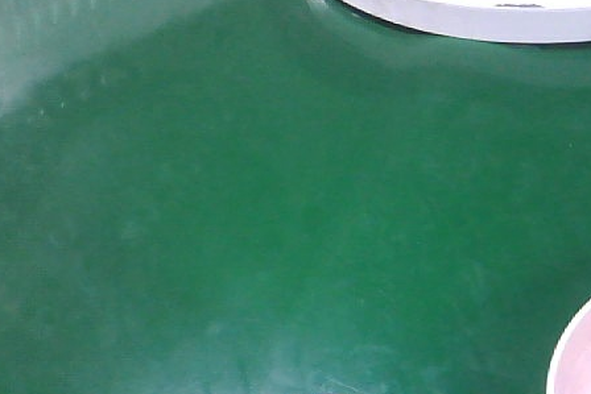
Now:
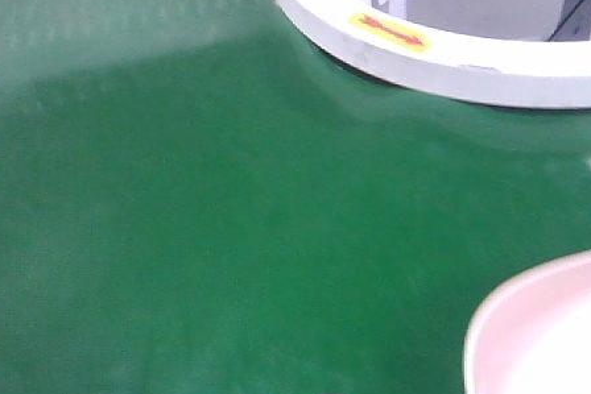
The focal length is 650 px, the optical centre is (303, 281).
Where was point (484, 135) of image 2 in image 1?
[534, 84]
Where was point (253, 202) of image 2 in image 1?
[284, 204]
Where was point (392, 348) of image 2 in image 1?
[459, 368]
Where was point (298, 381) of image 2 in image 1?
out of view
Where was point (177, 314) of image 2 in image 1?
[225, 350]
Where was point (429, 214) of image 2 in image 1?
[481, 196]
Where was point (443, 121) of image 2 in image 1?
[484, 73]
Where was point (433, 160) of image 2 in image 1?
[477, 125]
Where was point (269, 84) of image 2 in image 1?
[278, 50]
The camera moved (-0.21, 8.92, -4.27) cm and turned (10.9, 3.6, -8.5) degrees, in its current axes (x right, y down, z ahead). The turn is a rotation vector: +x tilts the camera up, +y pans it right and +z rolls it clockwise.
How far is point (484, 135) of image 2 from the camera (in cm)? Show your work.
Same point in image 1: (534, 84)
Lens distortion: small
Without the rotation = (534, 84) rotated by (-10.9, -3.6, 8.5) degrees = (498, 246)
Parallax in y = 246 - 135 = 111 px
Pixels from centre = 246 - 281 = -35 px
Depth = (focal length · move down - pixels from centre · move ahead) / parallax = (650 · 8.92 - (-35) · (-4.27)) / 111 = (5798 - 149.45) / 111 = 5648.55 / 111 = 50.9 cm
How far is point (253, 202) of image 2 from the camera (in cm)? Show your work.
Same point in image 1: (284, 204)
Lens distortion: small
Without the rotation = (284, 204) rotated by (-10.9, -3.6, 8.5) degrees = (246, 323)
Parallax in y = 323 - 202 = 121 px
Pixels from centre = 323 - 281 = 42 px
Depth = (focal length · move down - pixels from centre · move ahead) / parallax = (650 · 8.92 - 42 · (-4.27)) / 121 = (5798 - (-179.34)) / 121 = 5977.34 / 121 = 49.4 cm
